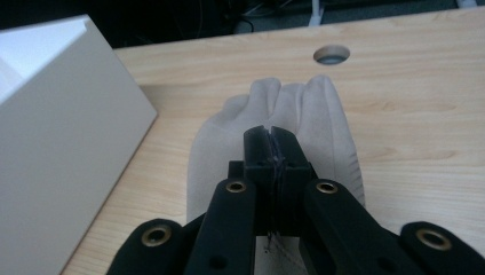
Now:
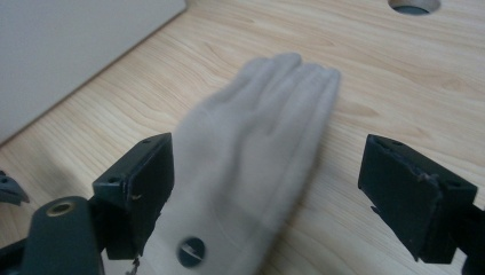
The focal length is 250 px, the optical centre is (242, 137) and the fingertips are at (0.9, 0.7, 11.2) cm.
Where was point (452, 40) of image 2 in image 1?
[371, 75]
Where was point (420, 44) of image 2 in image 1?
[352, 84]
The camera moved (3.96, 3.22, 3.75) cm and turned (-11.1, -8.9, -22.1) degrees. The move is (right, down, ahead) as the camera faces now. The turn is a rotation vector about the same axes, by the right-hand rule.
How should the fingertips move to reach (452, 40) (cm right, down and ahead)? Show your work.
In image 1: (371, 75)
Lens distortion: small
With the camera's turn undone = (371, 75) rotated by (11.1, 8.9, 22.1) degrees = (460, 84)
Disparity in y = 84 - 40 = 44 px
Pixels from centre = 84 - 137 = -53 px
Depth = (focal length * move down - pixels from centre * move ahead) / disparity = (250 * 3.22 - (-53) * 3.75) / 44 = (805 - (-198.75)) / 44 = 1003.75 / 44 = 22.8 cm
Right of the camera ≈ 19.4 cm
Down from the camera ≈ -8.9 cm
From the fingertips = (right, down, depth) - fingertips = (19.4, -8.9, 22.8) - (0.9, 0.7, 11.2) = (18.5, -9.6, 11.6) cm
Would closing now pinch that exact spot? no
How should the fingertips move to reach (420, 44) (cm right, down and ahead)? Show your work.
In image 1: (352, 84)
Lens distortion: small
With the camera's turn undone = (352, 84) rotated by (11.1, 8.9, 22.1) degrees = (432, 86)
Disparity in y = 86 - 44 = 42 px
Pixels from centre = 86 - 137 = -51 px
Depth = (focal length * move down - pixels from centre * move ahead) / disparity = (250 * 3.22 - (-51) * 3.75) / 42 = (805 - (-191.25)) / 42 = 996.25 / 42 = 23.7 cm
Right of the camera ≈ 17.1 cm
Down from the camera ≈ -8.9 cm
From the fingertips = (right, down, depth) - fingertips = (17.1, -8.9, 23.7) - (0.9, 0.7, 11.2) = (16.2, -9.6, 12.5) cm
Would closing now pinch that exact spot? no
